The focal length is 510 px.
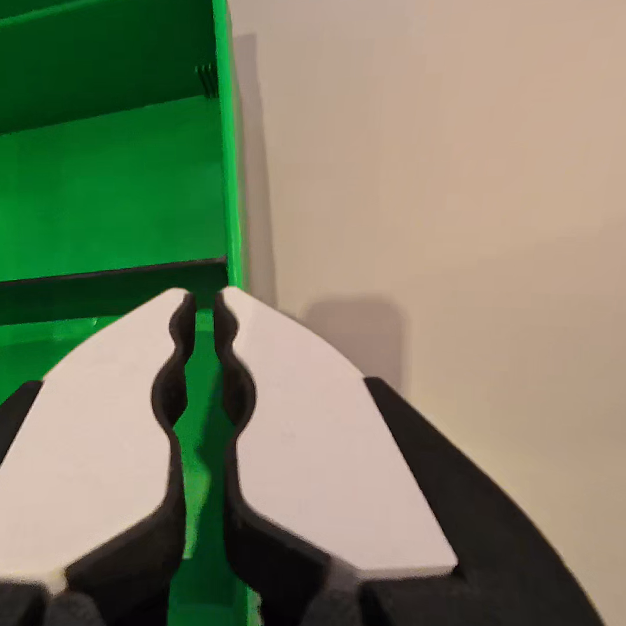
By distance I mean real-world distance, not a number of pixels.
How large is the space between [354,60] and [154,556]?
0.975 ft

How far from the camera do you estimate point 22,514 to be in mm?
63

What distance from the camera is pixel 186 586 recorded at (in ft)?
0.81

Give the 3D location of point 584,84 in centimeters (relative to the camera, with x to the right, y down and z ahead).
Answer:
(12.7, -11.3, 29.2)

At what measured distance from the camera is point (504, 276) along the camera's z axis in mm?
274

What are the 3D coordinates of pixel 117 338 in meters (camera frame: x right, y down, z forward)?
(-0.042, 0.005, 0.101)

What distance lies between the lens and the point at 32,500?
65mm

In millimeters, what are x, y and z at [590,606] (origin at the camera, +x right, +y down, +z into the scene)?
(31, 35, 67)

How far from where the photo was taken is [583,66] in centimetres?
29.4

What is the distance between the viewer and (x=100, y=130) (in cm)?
30.3

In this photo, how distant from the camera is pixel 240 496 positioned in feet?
0.24

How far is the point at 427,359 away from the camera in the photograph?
267 millimetres

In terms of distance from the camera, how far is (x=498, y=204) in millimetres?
282
